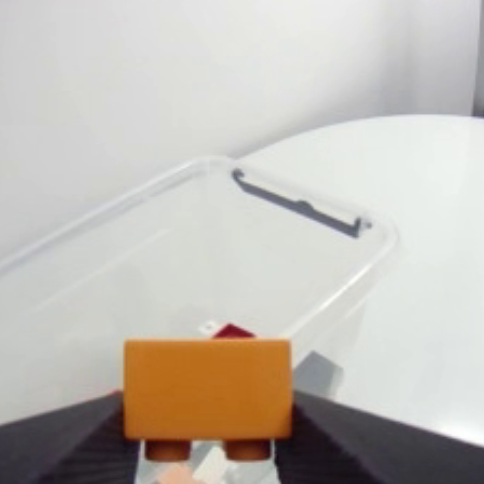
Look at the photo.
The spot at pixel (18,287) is 0.16 meters above the table.
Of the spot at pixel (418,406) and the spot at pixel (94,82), the spot at pixel (94,82) is higher.
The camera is 0.35 meters above the table.
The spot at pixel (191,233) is 0.12 meters above the table.
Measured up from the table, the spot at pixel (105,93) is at 0.17 meters.
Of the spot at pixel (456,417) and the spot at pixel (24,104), the spot at pixel (456,417) is lower.
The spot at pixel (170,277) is 0.10 meters above the table.
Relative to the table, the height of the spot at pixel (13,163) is 0.13 meters.
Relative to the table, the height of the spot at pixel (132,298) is 0.10 meters.
